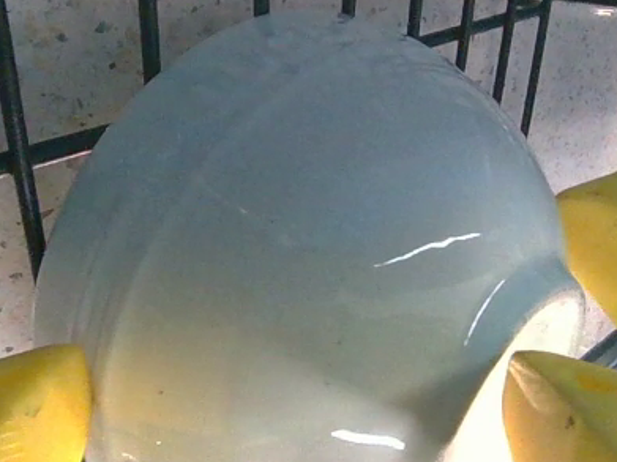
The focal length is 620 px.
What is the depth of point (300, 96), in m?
0.091
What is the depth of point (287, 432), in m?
0.083
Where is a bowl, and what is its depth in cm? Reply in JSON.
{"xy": [303, 264], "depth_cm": 8.2}
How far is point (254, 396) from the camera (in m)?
0.082
